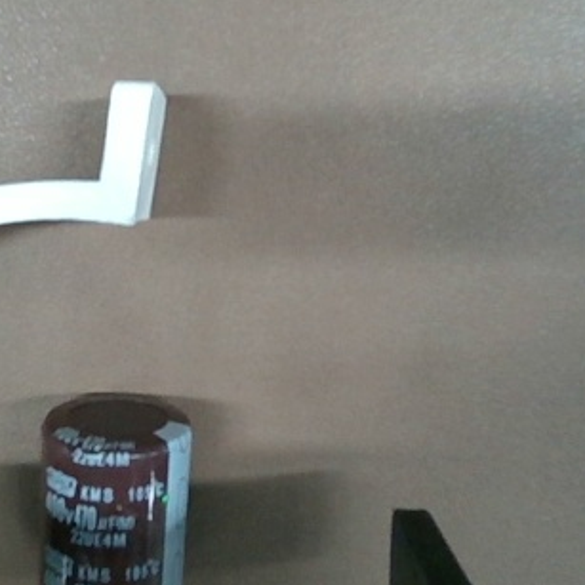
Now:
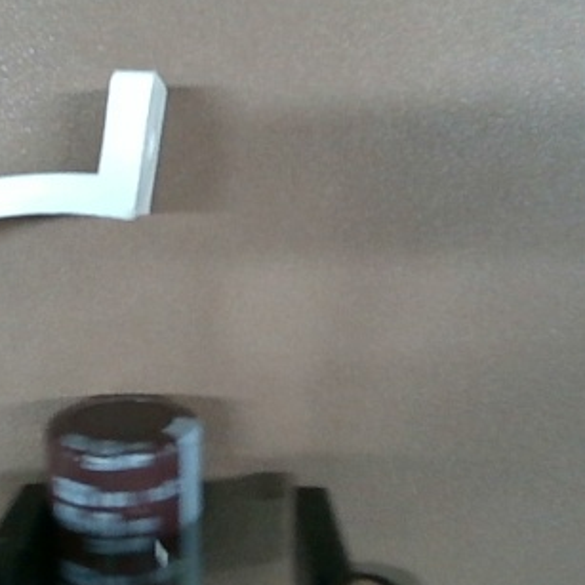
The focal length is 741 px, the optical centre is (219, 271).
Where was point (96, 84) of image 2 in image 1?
[97, 93]
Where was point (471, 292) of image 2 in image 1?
[463, 294]
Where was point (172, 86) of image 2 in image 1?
[171, 95]
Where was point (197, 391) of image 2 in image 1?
[195, 390]
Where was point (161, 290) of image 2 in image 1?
[161, 293]
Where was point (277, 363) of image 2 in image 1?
[274, 363]
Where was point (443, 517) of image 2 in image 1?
[436, 513]
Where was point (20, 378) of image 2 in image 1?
[24, 378]
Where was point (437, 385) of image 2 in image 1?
[430, 385]
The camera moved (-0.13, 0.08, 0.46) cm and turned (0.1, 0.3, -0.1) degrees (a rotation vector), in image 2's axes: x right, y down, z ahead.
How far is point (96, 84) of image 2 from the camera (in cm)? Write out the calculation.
Same point in image 1: (97, 93)
Lens distortion: small
With the camera's turn undone = (97, 93) rotated by (-0.1, -0.3, 0.1) degrees = (93, 94)
Shift in y = 94 - 84 = 10 px
Pixels from centre = 94 - 271 = -177 px
Depth = (focal length * move down - pixels from centre * move ahead) / shift = (741 * 0.08 - (-177) * 0.46) / 10 = (59.28 - (-81.42)) / 10 = 140.7 / 10 = 14.1 cm
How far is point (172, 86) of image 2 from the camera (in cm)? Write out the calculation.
Same point in image 1: (171, 95)
Lens distortion: small
With the camera's turn undone = (171, 95) rotated by (-0.1, -0.3, 0.1) degrees = (167, 96)
Shift in y = 96 - 86 = 10 px
Pixels from centre = 96 - 271 = -175 px
Depth = (focal length * move down - pixels from centre * move ahead) / shift = (741 * 0.08 - (-175) * 0.46) / 10 = (59.28 - (-80.5)) / 10 = 139.78 / 10 = 14.0 cm
